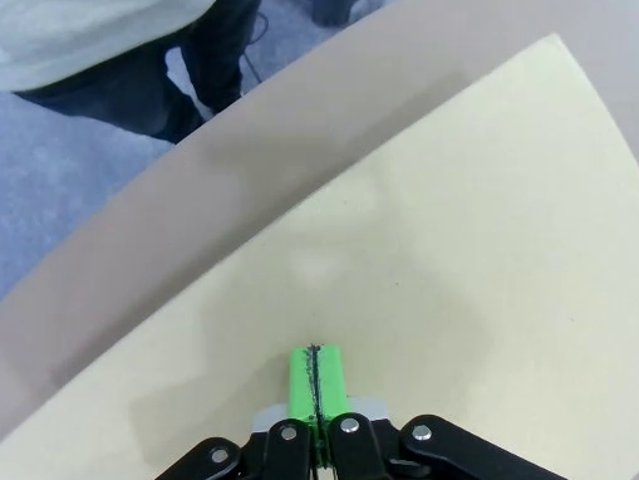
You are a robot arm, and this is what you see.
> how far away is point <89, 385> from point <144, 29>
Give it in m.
My estimate is 0.303 m.
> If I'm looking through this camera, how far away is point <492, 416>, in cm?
Maybe 16.5 cm.
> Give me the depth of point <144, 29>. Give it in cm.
Roughly 33.6 cm from the viewpoint.
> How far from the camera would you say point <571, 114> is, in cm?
Estimated at 16.8 cm.
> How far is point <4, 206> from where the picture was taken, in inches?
Somewhere near 45.3 in.
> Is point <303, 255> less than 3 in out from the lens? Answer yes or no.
no
